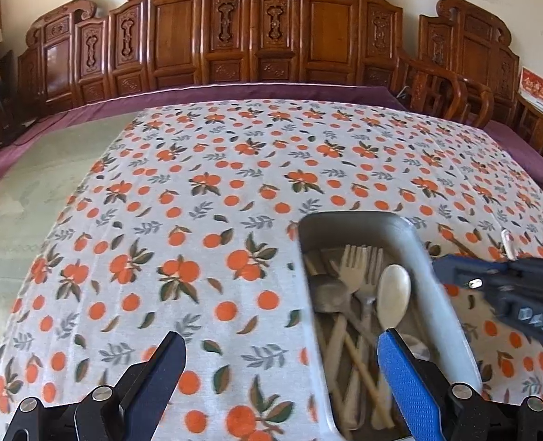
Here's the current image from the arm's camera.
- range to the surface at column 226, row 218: 351 mm
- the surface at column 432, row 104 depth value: 898 mm
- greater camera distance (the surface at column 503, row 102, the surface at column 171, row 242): the surface at column 503, row 102
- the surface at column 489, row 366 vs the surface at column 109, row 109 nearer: the surface at column 489, row 366
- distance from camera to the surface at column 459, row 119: 769 mm
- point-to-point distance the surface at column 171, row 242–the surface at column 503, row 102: 1823 mm
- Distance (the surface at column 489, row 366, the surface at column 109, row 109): 1426 mm
